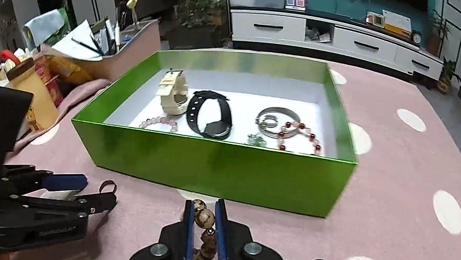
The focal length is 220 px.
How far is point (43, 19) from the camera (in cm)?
41.2
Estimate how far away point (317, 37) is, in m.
1.460
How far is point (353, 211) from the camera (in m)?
0.178
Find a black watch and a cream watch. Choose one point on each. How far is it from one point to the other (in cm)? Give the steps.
Black watch: pixel (218, 130), depth ~ 27.4 cm
Cream watch: pixel (172, 91), depth ~ 27.9 cm
Offset across the image ~ 7.8 cm
Depth offset = 27.9 - 27.4 = 0.5 cm
Total distance = sqrt(offset across the image**2 + depth offset**2) = sqrt(7.8**2 + 0.5**2) = 7.8 cm
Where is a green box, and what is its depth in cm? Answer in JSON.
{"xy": [301, 183], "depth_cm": 15.9}
